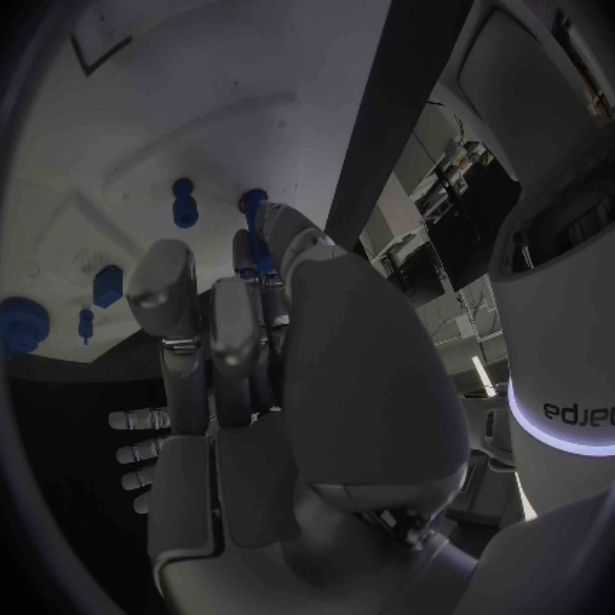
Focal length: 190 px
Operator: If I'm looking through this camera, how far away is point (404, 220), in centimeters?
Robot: It's 127.0 centimeters away.
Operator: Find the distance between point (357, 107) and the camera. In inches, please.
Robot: 3.9 inches, roughly.
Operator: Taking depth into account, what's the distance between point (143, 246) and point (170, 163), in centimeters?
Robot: approx 5.9 centimeters
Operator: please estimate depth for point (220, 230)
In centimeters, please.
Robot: Roughly 13.5 centimeters.
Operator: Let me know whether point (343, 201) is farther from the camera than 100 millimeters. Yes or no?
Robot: yes
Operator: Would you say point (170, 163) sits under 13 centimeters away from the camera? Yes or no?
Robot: yes
